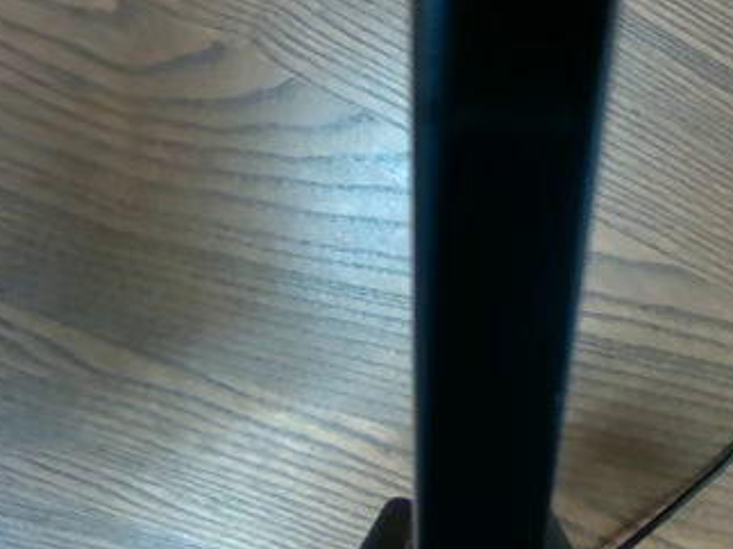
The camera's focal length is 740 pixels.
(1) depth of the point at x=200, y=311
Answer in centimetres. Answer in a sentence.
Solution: The point at x=200, y=311 appears at a camera distance of 30.1 centimetres.
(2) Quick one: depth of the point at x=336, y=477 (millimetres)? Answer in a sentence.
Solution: In camera coordinates, the point at x=336, y=477 has a depth of 321 millimetres.
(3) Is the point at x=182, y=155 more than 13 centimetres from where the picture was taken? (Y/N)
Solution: Y
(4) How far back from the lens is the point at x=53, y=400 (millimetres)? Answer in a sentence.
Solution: The depth of the point at x=53, y=400 is 297 millimetres.
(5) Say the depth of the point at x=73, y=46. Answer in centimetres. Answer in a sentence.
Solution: The estimated depth of the point at x=73, y=46 from the camera is 27.9 centimetres.
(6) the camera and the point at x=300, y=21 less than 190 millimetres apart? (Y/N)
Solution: N
